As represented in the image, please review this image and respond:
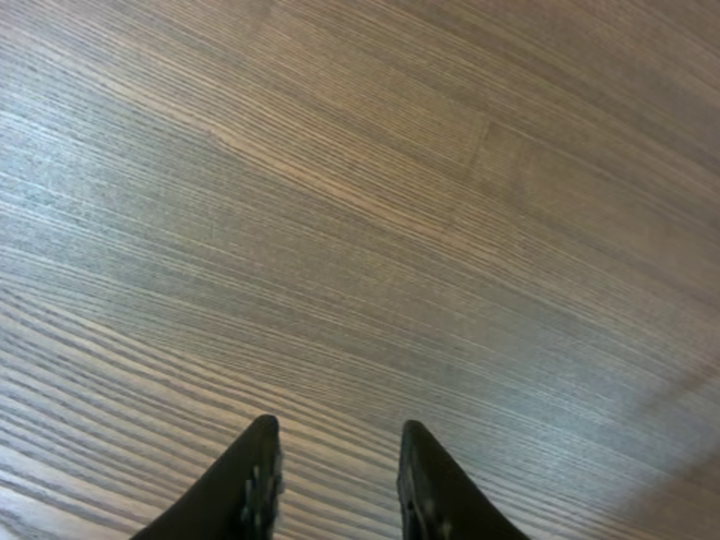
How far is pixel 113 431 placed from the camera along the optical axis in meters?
0.268

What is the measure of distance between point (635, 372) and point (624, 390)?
0.053 feet

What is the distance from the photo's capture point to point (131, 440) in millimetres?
270

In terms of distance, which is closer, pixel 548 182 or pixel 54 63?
pixel 54 63

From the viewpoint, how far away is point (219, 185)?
11.37 inches

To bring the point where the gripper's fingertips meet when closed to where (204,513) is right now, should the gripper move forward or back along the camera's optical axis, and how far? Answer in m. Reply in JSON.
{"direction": "back", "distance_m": 0.037}

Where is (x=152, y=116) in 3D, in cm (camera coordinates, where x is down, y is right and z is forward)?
(-9.0, -12.1, 28.0)

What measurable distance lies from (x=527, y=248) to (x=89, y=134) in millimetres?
287

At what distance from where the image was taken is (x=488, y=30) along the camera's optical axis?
1.124 ft

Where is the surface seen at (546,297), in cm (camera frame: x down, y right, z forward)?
(2.0, 13.2, 34.7)

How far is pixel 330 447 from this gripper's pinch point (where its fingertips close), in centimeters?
22.0

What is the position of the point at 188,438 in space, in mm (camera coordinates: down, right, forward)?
(98, -100, 278)

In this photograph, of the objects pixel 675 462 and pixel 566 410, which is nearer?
pixel 566 410

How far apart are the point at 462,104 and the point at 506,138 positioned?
1.55 inches

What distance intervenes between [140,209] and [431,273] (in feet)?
0.602

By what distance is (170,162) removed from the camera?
28.2cm

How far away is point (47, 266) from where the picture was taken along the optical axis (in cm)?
26.2

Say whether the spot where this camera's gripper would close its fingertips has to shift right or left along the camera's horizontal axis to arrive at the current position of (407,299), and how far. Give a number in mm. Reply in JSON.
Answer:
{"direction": "right", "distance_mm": 34}

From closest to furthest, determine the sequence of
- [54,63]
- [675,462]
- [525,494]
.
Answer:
[54,63] < [525,494] < [675,462]

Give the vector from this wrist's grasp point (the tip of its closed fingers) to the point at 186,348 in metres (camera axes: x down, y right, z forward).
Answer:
(0.012, -0.097, 0.185)

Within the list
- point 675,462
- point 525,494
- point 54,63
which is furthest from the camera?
point 675,462

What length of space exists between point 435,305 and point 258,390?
12.6 centimetres

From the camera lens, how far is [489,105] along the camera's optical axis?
1.117ft

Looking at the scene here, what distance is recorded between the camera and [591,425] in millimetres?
353

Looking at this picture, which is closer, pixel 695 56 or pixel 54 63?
pixel 54 63

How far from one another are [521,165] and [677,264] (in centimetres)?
15.2

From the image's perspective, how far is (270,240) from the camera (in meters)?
0.296
